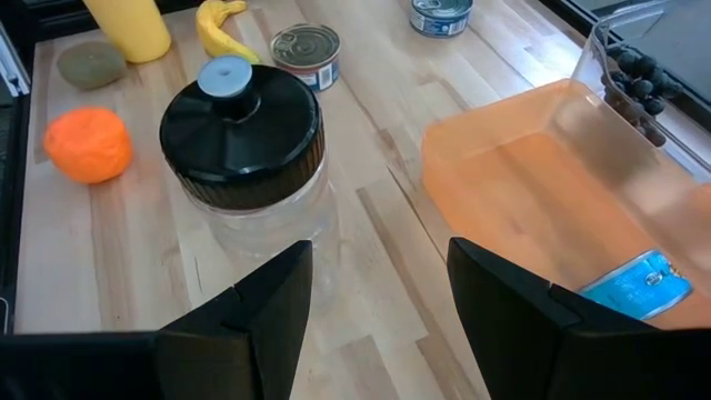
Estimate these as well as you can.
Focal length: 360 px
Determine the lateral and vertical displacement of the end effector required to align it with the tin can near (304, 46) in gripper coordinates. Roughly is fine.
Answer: left 70 millimetres, up 72 millimetres
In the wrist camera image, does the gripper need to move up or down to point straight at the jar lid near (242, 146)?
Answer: up
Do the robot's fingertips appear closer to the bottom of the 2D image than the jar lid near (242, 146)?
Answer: yes
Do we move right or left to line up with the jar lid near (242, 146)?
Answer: left
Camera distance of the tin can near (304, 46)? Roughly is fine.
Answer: 434 millimetres
